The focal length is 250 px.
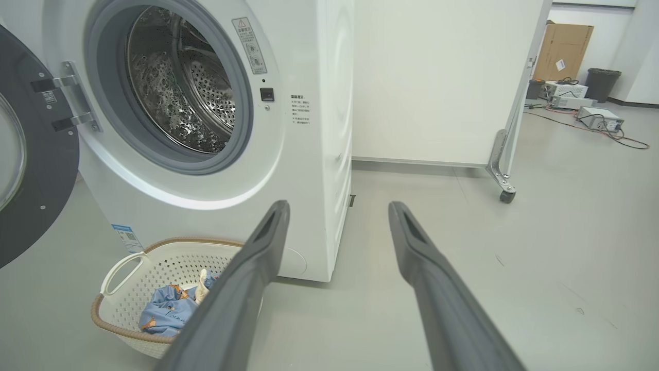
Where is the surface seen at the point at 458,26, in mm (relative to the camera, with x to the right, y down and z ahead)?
(426, -510, 804)

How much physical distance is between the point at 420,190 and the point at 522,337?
58.2cm

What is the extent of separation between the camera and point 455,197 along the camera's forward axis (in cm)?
95.5

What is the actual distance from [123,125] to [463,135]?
1.051m

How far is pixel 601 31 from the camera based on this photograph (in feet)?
7.077

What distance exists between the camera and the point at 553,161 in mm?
1212

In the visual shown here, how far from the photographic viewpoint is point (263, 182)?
481 mm

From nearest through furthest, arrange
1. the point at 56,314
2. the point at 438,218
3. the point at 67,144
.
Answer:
1. the point at 67,144
2. the point at 56,314
3. the point at 438,218

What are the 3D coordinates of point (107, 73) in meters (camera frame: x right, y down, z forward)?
(-0.404, -0.201, 0.448)

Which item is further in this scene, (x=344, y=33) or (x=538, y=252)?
(x=538, y=252)

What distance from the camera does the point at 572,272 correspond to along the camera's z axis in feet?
2.098

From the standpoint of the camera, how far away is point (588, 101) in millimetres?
2018

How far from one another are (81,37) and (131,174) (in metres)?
0.268

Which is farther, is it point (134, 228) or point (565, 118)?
point (565, 118)

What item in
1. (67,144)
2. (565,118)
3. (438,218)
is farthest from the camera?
(565,118)

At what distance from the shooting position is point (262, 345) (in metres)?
0.511

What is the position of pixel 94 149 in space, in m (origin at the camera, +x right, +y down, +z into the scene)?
(-0.485, -0.070, 0.510)

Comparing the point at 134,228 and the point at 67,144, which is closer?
the point at 67,144

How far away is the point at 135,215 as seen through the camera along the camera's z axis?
59.5 centimetres

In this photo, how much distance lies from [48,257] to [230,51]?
35.15 inches

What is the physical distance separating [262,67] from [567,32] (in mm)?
3073

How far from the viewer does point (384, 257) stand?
2.331ft

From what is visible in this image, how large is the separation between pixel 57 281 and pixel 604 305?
1.389 metres
